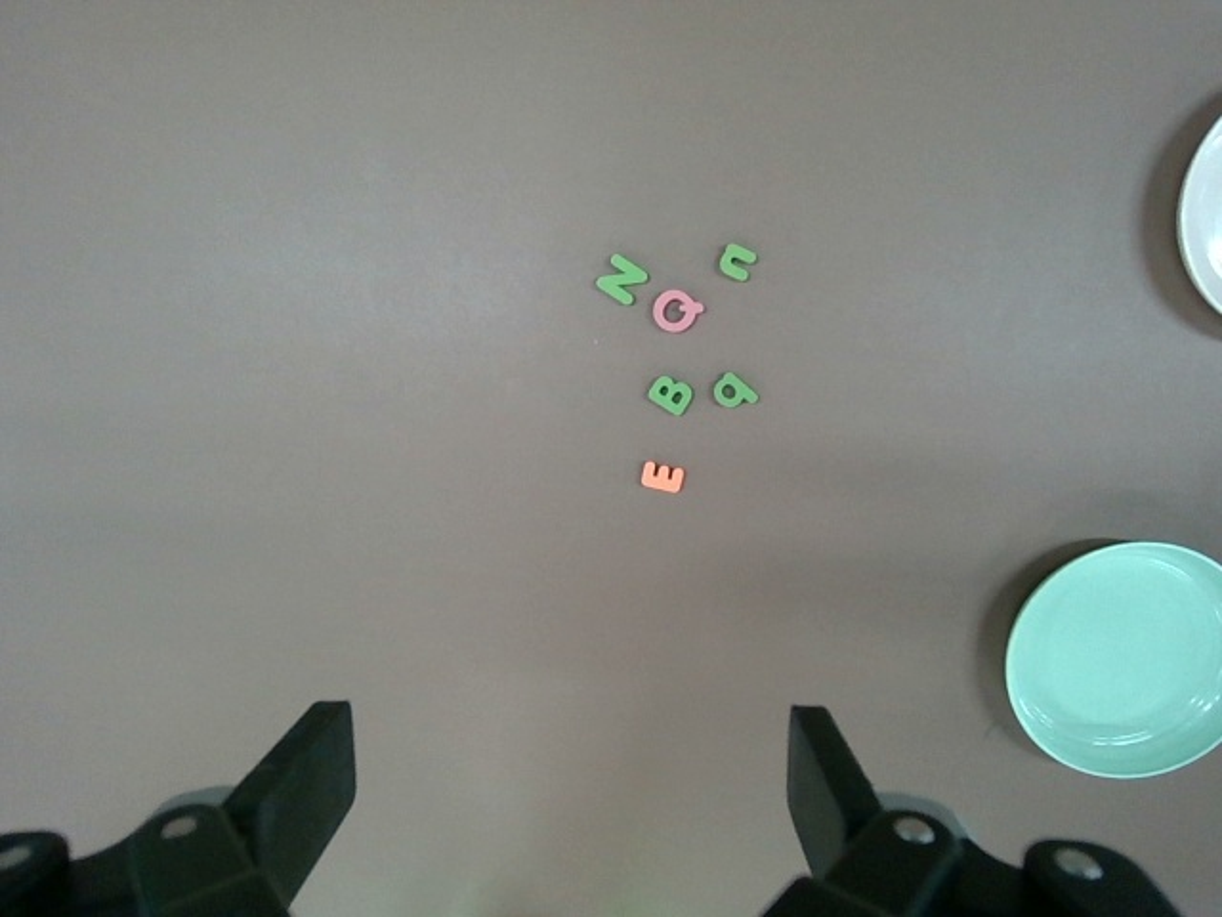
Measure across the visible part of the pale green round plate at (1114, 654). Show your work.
Real span ≈ 19.5 cm
Edges: (1114, 545), (1114, 776)
Apparent span = 776 − 545 = 231 px
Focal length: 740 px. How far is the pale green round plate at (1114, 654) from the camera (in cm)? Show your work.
Depth = focal length × real span ÷ apparent span = 740 × 19.5 ÷ 231 = 62.5 cm
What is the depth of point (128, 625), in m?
0.651
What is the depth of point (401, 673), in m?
0.645
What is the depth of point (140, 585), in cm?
64.5
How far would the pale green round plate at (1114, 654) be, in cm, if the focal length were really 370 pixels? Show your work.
Depth = focal length × real span ÷ apparent span = 370 × 19.5 ÷ 231 = 31.2 cm
